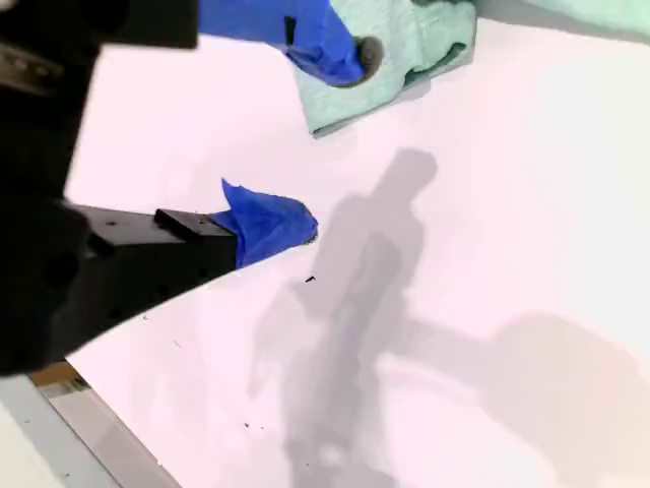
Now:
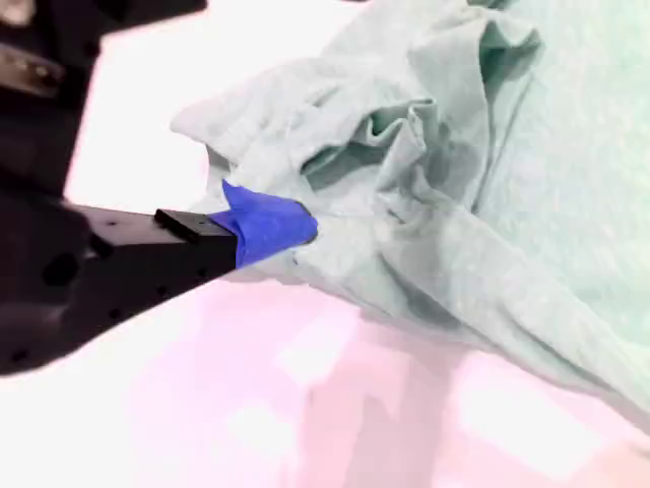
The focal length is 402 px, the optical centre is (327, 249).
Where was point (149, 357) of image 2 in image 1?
[199, 86]
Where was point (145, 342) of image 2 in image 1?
[196, 71]
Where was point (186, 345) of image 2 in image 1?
[242, 71]
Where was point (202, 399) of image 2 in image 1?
[254, 122]
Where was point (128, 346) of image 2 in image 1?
[176, 76]
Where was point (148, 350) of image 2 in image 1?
[198, 79]
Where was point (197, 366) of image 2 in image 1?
[253, 91]
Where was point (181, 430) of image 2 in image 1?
[227, 153]
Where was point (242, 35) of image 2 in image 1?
out of view
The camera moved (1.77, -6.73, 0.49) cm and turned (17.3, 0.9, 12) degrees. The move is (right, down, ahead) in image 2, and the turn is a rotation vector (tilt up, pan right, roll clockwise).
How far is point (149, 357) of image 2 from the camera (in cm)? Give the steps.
Match in image 1: (199, 86)
Lens distortion: small
Without the rotation = (199, 86) rotated by (-17.3, -0.9, -12) degrees = (183, 242)
Shift in y = 242 - 357 = -115 px
Pixels from centre = 242 - 249 = -7 px
Depth = (focal length * move down - pixels from centre * move ahead) / shift = (402 * (-6.73) - (-7) * 0.49) / (-115) = (-2705.46 - (-3.43)) / (-115) = -2702.03 / (-115) = 23.5 cm
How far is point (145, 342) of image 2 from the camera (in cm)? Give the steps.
Match in image 1: (196, 71)
Lens distortion: small
Without the rotation = (196, 71) rotated by (-17.3, -0.9, -12) degrees = (179, 230)
Shift in y = 230 - 342 = -112 px
Pixels from centre = 230 - 249 = -19 px
Depth = (focal length * move down - pixels from centre * move ahead) / shift = (402 * (-6.73) - (-19) * 0.49) / (-112) = (-2705.46 - (-9.31)) / (-112) = -2696.15 / (-112) = 24.1 cm
